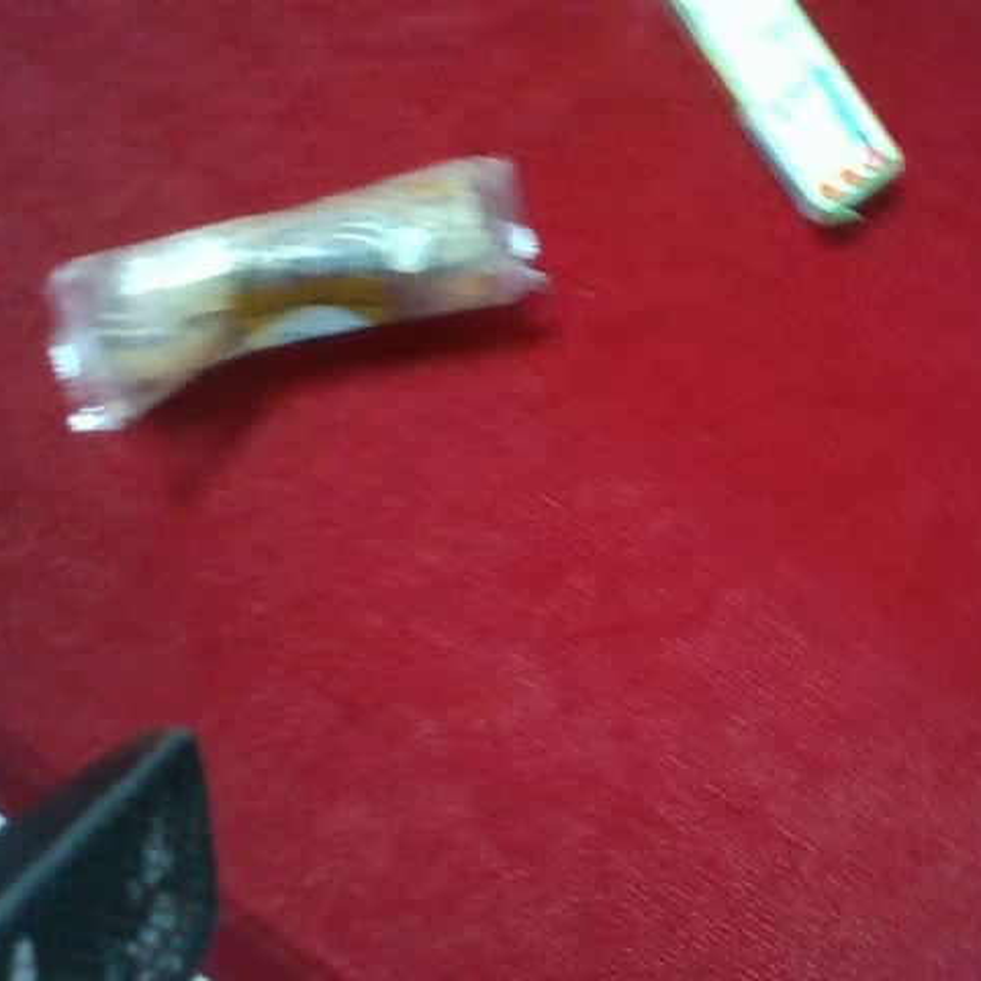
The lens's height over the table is 381 mm.
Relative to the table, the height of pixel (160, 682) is 0 mm.
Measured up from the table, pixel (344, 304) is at 24 mm.
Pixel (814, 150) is 17 mm above the table.
